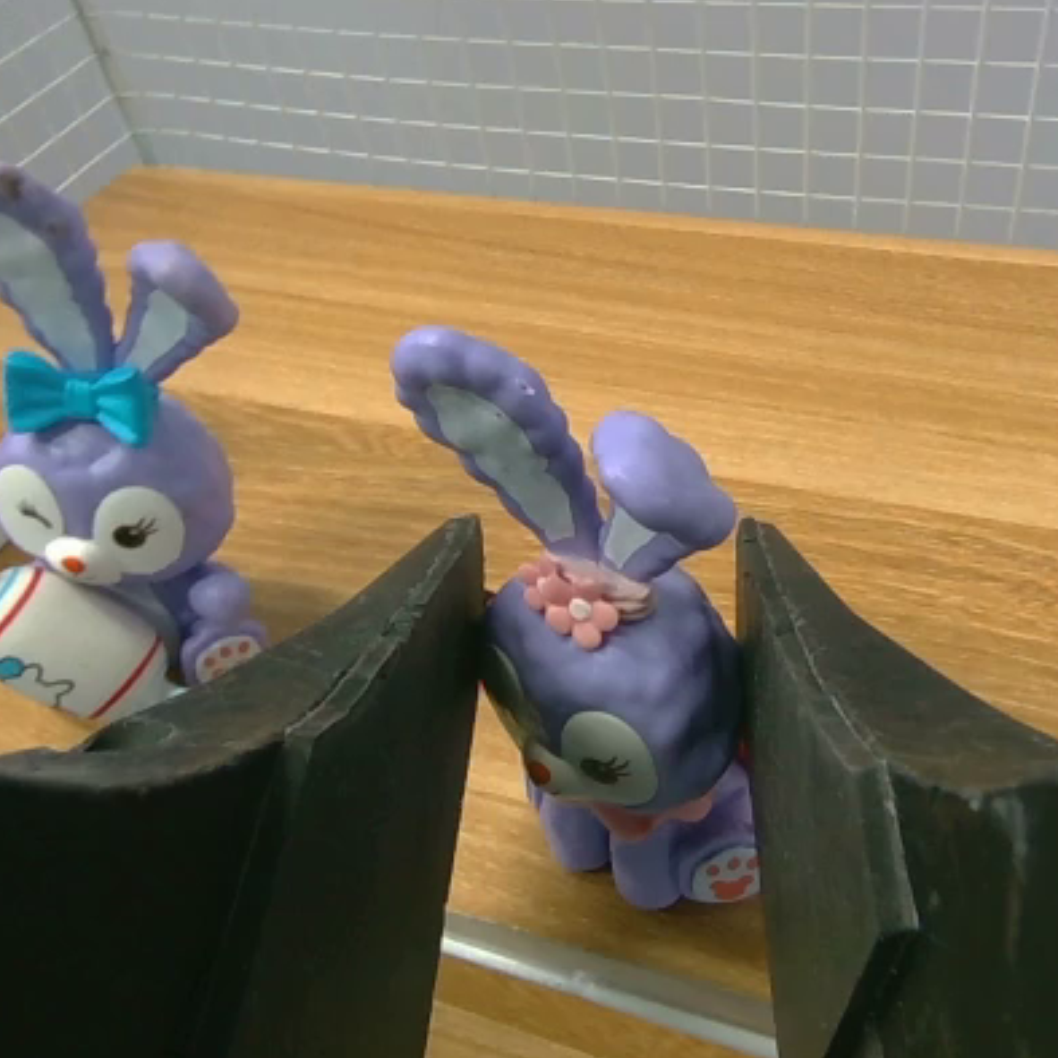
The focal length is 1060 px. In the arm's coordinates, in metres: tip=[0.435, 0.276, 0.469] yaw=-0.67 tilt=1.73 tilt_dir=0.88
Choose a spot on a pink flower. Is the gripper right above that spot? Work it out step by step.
Pink flower: pixel (575, 608)
Where the gripper would land: (641, 716)
Offset right in the image ≈ -0.001 m
Offset up in the image ≈ -0.023 m (as if seen from straight overhead; perspective puts the point's pixel above the landing spot)
Image right, in the arm's axes = (cos(yaw), sin(yaw)) = (cos(-0.67), sin(-0.67)) = (0.784, -0.621)
Image up, in the arm's axes = (-sin(yaw), cos(yaw)) = (0.621, 0.784)
Move = offset right × image right + offset up × image up = -0.001 × (0.784, -0.621) + (-0.023) × (0.621, 0.784) = (-0.015, -0.017) m
Goal = tip + move = (0.435, 0.276) + (-0.015, -0.017) = (0.420, 0.259) m
Distance to move = √((-0.015)² + (-0.017)²) = 0.023 m
Lined up (within 0.02 m)? 0.023 ≥ 0.02, so no
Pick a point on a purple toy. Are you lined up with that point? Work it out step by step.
Purple toy: pixel (610, 656)
Where the gripper would land: (641, 716)
Offset right in the image ≈ 0.003 m
Offset up in the image ≈ -0.027 m (as if seen from straight overhead; perspective puts the point's pixel above the landing spot)
Image right, in the arm's axes = (cos(yaw), sin(yaw)) = (cos(-0.67), sin(-0.67)) = (0.784, -0.621)
Image up, in the arm's axes = (-sin(yaw), cos(yaw)) = (0.621, 0.784)
Move = offset right × image right + offset up × image up = 0.003 × (0.784, -0.621) + (-0.027) × (0.621, 0.784) = (-0.014, -0.023) m
Goal = tip + move = (0.435, 0.276) + (-0.014, -0.023) = (0.421, 0.253) m
Distance to move = √((-0.014)² + (-0.023)²) = 0.027 m
Lined up (within 0.02 m)? 0.027 ≥ 0.02, so no
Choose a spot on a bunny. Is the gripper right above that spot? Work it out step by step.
Bunny: pixel (108, 482)
Where the gripper would land: (641, 716)
Offset right in the image ≈ -0.074 m
Offset up in the image ≈ 0.010 m
Image right, in the arm's axes = (cos(yaw), sin(yaw)) = (cos(-0.67), sin(-0.67)) = (0.784, -0.621)
Image up, in the arm's axes = (-sin(yaw), cos(yaw)) = (0.621, 0.784)
Move = offset right × image right + offset up × image up = -0.074 × (0.784, -0.621) + 0.010 × (0.621, 0.784) = (-0.052, 0.054) m
Goal = tip + move = (0.435, 0.276) + (-0.052, 0.054) = (0.383, 0.330) m
Distance to move = √((-0.052)² + 0.054²) = 0.075 m
Lined up (within 0.02 m)? 0.075 ≥ 0.02, so no
